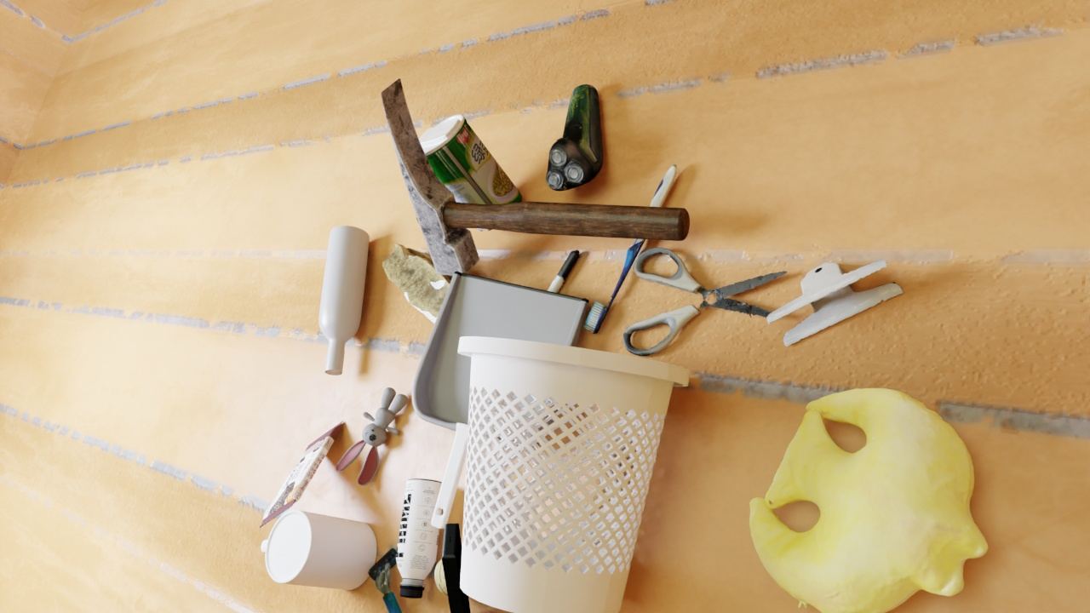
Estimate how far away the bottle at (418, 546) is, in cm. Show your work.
Endpoints: (421, 478), (414, 598)
Physical span ~ 12.2 cm
Span in the image = sqrt((421 - 414)**2 + (598 - 478)**2) = 120 px
Focal length ~ 780 px
Depth = focal length * physical span / span in the image = 780 * 12.2 / 120 = 79.3 cm
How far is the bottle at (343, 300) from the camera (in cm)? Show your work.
Endpoints: (351, 226), (332, 375)
Physical span ~ 19.3 cm
Span in the image = sqrt((351 - 332)**2 + (375 - 226)**2) = 150 px
Depth = focal length * physical span / span in the image = 780 * 19.3 / 150 = 100.4 cm
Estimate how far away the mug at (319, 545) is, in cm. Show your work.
Endpoints: (261, 544), (376, 556)
Physical span ~ 12.6 cm
Span in the image = sqrt((376 - 261)**2 + (556 - 544)**2) = 116 px
Depth = focal length * physical span / span in the image = 780 * 12.6 / 116 = 84.7 cm
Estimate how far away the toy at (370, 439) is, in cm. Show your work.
Endpoints: (407, 396), (358, 483)
Physical span ~ 11.5 cm
Span in the image = sqrt((407 - 358)**2 + (483 - 396)**2) = 100 px
Depth = focal length * physical span / span in the image = 780 * 11.5 / 100 = 89.7 cm
